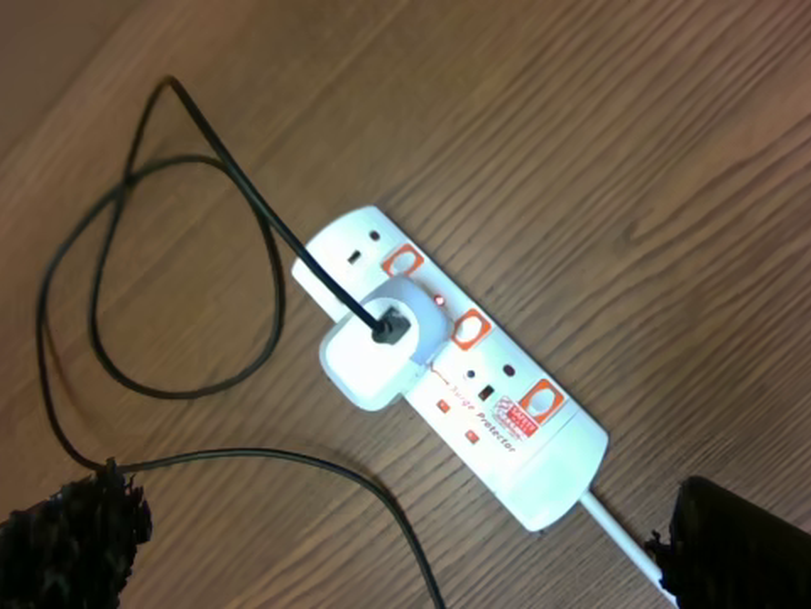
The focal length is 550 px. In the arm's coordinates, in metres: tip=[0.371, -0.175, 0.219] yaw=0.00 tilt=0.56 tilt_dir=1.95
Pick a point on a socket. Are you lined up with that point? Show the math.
Socket: at (541, 444)
Going straight down, the gripper lands at: (497, 399)
Error right in the image ≈ 0.022 m
Error up in the image ≈ -0.023 m
Image right, in the arm's axes = (cos(yaw), sin(yaw)) = (cos(0.00), sin(0.00)) = (1.000, 0.000)
Image up, in the arm's axes = (-sin(yaw), cos(yaw)) = (0.000, 1.000)
Move = error right × image right + error up × image up = 0.022 × (1.000, 0.000) + (-0.023) × (0.000, 1.000) = (0.022, -0.023) m
Target = tip + move = (0.371, -0.175) + (0.022, -0.023) = (0.393, -0.198) m
Length of the move = √(0.022² + (-0.023)²) = 0.032 m
Lined up (within 0.02 m)? 0.032 ≥ 0.02, so no
